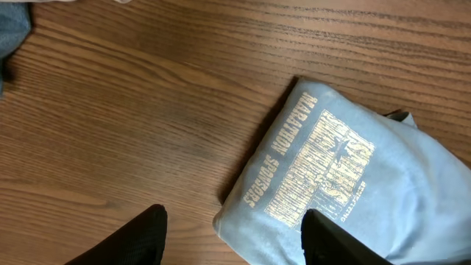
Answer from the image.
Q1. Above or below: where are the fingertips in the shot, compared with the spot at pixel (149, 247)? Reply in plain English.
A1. In the shot, the fingertips are above the spot at pixel (149, 247).

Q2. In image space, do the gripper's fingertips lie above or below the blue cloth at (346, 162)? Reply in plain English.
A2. In the 2D image, the gripper's fingertips are below the blue cloth at (346, 162).

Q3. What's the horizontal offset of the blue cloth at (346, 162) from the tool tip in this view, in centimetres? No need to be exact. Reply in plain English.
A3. The side-to-side move that centers the gripper on the blue cloth at (346, 162) is 9 cm to the right.

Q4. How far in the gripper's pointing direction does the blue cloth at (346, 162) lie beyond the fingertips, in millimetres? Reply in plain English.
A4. Looking down the gripper's axis, the fingertips are behind the blue cloth at (346, 162) by 85 mm.

